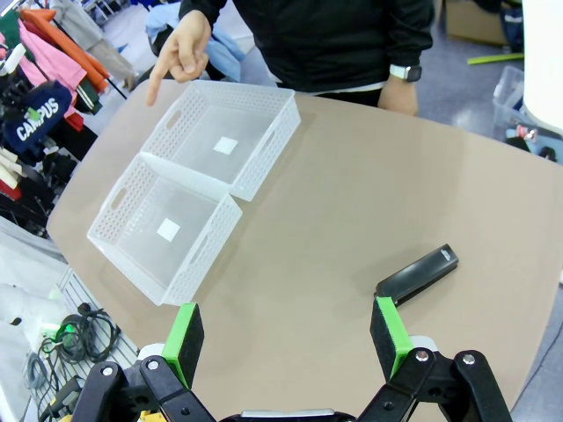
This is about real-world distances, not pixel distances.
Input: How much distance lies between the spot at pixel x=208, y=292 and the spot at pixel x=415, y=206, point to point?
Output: 14.0 inches
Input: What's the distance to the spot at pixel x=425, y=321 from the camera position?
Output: 14.8 inches
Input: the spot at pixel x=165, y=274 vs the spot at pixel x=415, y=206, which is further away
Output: the spot at pixel x=165, y=274
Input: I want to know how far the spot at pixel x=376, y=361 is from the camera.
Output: 14.8 inches
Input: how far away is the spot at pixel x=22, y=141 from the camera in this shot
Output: 22.3 inches
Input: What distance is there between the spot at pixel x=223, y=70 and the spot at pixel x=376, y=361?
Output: 82.9 inches
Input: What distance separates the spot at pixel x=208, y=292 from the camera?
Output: 20.1 inches
